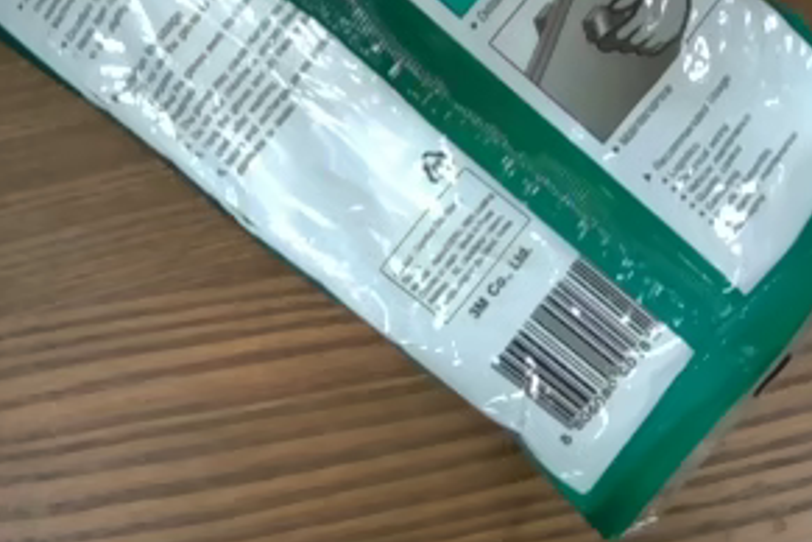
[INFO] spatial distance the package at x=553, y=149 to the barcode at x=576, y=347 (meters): 0.051
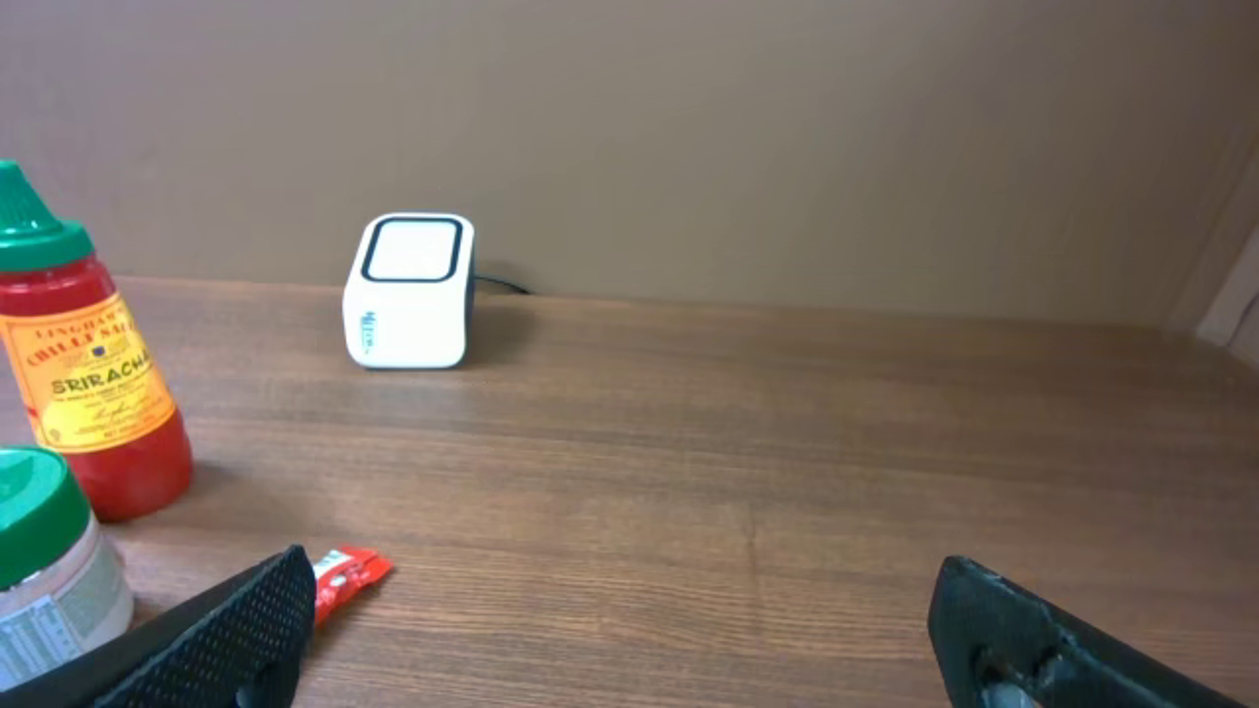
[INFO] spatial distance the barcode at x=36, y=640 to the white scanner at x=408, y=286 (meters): 0.292
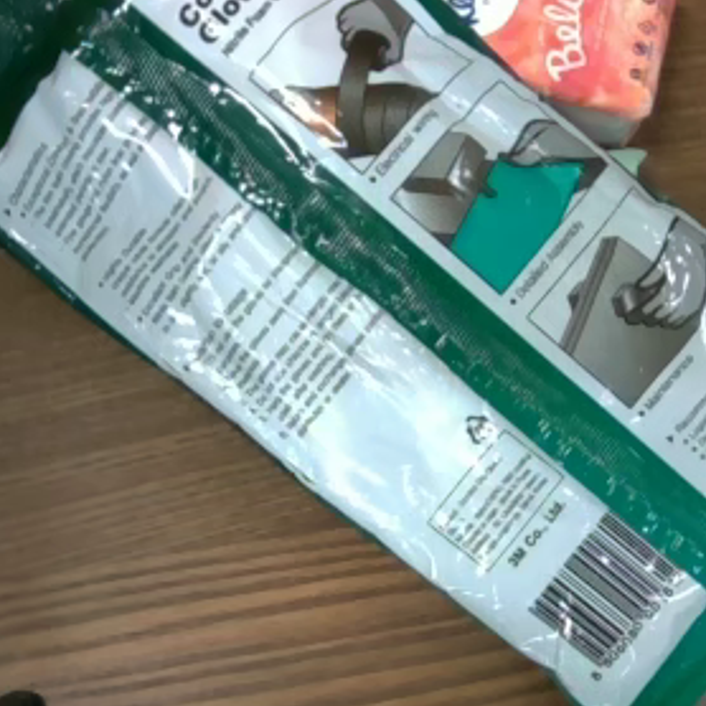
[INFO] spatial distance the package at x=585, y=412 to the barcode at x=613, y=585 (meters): 0.049
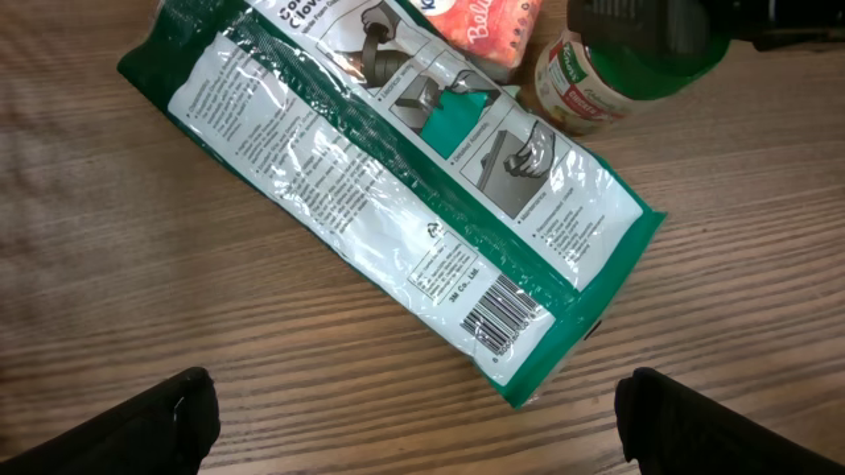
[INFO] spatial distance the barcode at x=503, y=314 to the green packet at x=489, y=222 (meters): 0.051
